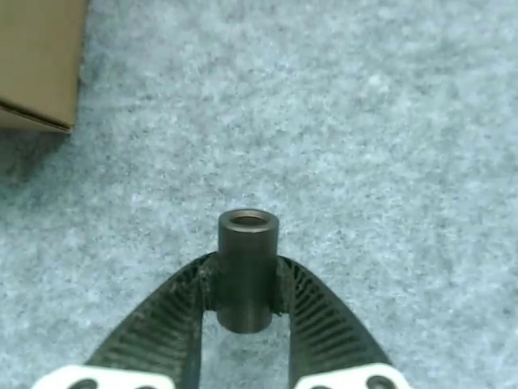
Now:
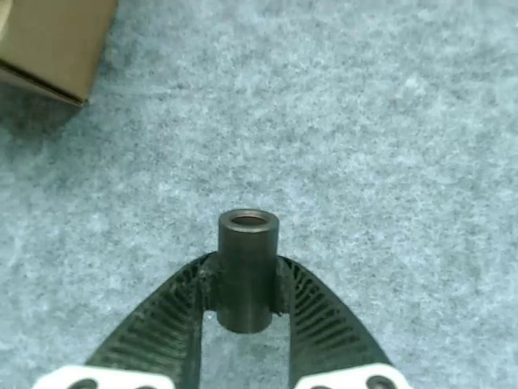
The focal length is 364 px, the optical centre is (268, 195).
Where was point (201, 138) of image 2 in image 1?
[172, 148]
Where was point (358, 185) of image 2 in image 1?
[328, 185]
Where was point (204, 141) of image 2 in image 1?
[174, 150]
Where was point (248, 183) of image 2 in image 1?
[220, 189]
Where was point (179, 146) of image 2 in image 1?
[150, 156]
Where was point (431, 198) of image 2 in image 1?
[401, 193]
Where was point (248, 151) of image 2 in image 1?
[219, 157]
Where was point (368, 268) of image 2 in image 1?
[342, 267]
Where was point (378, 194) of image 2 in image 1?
[348, 193]
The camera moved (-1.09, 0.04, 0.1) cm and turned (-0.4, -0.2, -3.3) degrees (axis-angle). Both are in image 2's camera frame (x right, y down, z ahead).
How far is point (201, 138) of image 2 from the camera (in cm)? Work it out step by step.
In image 1: (172, 148)
Lens distortion: small
Corrected for the turn = (172, 148) rotated by (0.4, 0.2, 3.3) degrees = (176, 140)
Disparity in x = 176 - 201 = -25 px
Pixels from centre = 176 - 268 = -92 px
Depth = (focal length * move right - pixels from centre * move ahead) / disparity = (364 * (-1.09) - (-92) * 0.1) / (-25) = (-396.76 - (-9.2)) / (-25) = -387.56 / (-25) = 15.5 cm
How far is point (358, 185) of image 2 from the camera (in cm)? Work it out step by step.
In image 1: (328, 185)
Lens distortion: small
Corrected for the turn = (328, 185) rotated by (0.4, 0.2, 3.3) degrees = (330, 186)
Disparity in x = 330 - 358 = -28 px
Pixels from centre = 330 - 268 = 62 px
Depth = (focal length * move right - pixels from centre * move ahead) / disparity = (364 * (-1.09) - 62 * 0.1) / (-28) = (-396.76 - 6.2) / (-28) = -402.96 / (-28) = 14.4 cm
